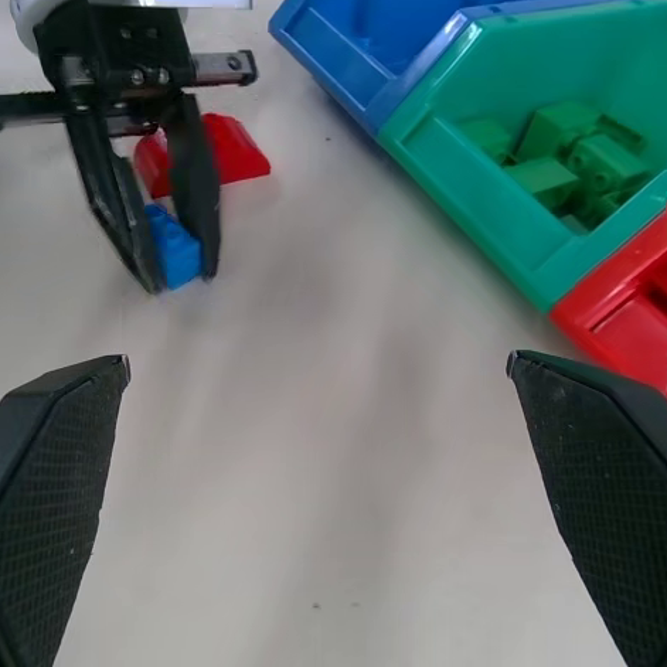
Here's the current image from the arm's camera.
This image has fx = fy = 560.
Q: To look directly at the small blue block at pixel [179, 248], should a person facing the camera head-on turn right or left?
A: right
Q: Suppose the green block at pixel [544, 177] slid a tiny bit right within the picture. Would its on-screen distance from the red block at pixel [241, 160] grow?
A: yes
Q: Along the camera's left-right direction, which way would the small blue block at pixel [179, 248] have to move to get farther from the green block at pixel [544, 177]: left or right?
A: left
